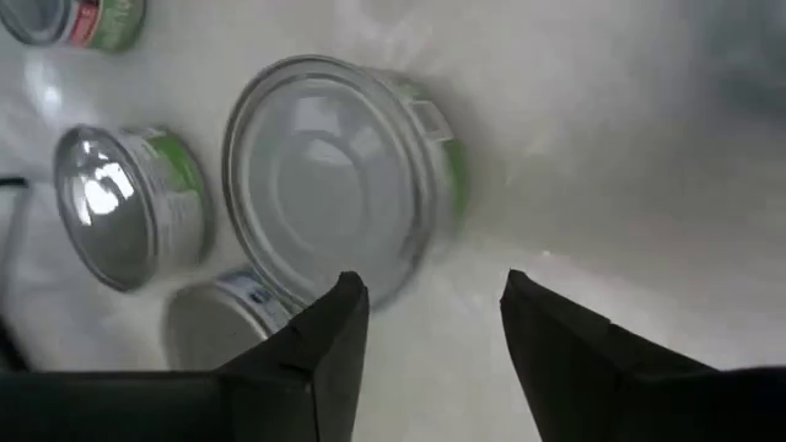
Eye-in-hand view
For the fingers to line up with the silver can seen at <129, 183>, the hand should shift 5.4 in left.
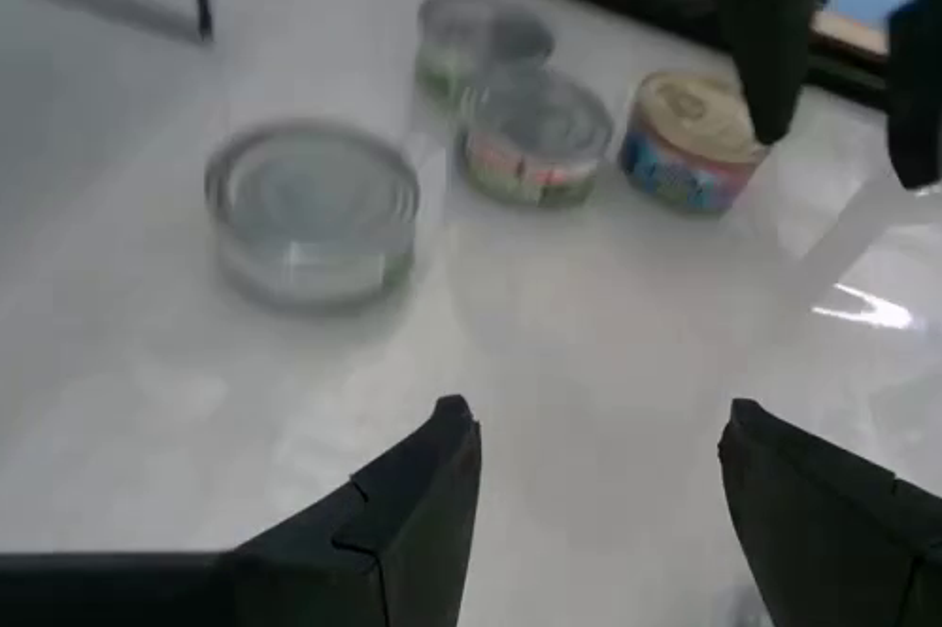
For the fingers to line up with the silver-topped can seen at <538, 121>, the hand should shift 0.5 in left.
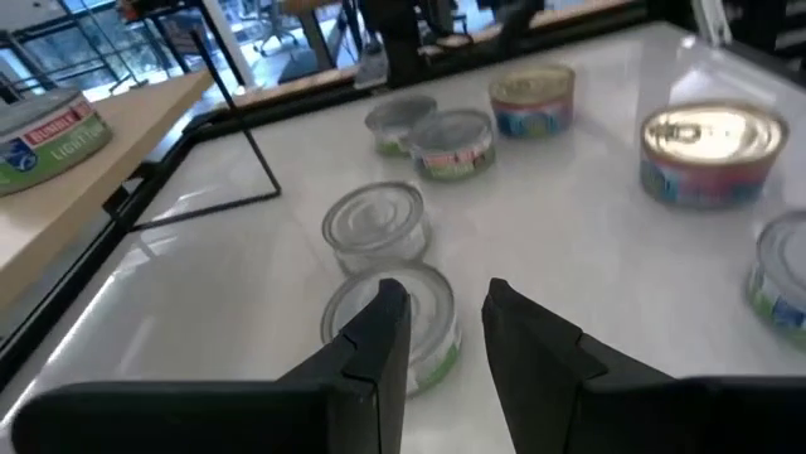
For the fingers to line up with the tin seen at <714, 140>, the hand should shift 7.9 in right.
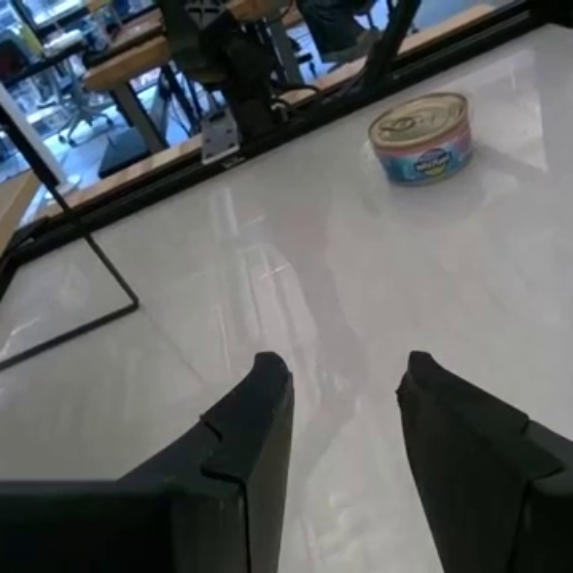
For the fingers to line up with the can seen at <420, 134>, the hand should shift 3.6 in right.
